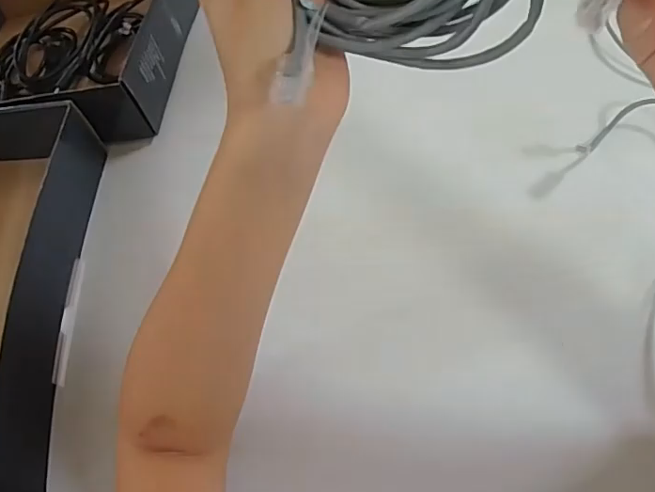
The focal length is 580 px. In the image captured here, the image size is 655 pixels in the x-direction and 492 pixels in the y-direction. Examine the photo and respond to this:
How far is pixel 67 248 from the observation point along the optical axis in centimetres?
46.1

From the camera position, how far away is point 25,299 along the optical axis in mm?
409

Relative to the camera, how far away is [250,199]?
0.250 m

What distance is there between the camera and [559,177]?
0.428 m

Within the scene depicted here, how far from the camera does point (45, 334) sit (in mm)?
429
